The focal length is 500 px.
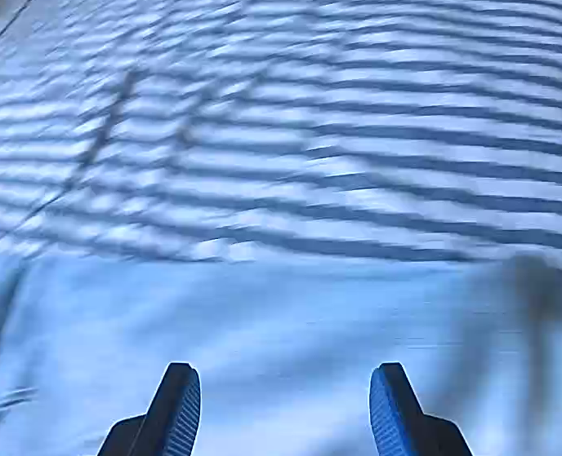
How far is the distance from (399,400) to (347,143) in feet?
0.61

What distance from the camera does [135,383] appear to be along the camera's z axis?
0.21 metres

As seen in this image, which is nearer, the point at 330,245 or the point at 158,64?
the point at 330,245

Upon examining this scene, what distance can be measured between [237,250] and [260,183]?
0.137 ft

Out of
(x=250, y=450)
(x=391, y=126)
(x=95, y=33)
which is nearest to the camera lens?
(x=250, y=450)

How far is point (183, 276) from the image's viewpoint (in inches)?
9.34

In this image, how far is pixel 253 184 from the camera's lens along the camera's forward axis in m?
0.26

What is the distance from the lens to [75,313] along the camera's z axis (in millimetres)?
237

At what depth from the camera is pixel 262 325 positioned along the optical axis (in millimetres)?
214

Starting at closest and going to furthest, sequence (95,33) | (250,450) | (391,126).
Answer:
(250,450)
(391,126)
(95,33)

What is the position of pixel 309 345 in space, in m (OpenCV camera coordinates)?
(0.012, 0.049, 0.204)

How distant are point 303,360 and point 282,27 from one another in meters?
0.25

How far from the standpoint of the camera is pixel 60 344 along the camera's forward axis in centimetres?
22.8

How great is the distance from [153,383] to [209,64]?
22.1cm

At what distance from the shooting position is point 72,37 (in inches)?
16.17

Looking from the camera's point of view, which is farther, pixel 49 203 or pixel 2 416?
pixel 49 203

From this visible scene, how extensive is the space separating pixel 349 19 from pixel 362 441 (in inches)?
11.09

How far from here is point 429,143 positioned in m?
0.26

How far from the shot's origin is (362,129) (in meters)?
0.27

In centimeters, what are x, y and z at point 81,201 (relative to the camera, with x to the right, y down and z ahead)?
(-11.9, -1.6, 28.2)

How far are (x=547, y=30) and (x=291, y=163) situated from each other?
21.2 cm

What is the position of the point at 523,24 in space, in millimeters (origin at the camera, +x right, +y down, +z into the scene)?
(171, -145, 303)
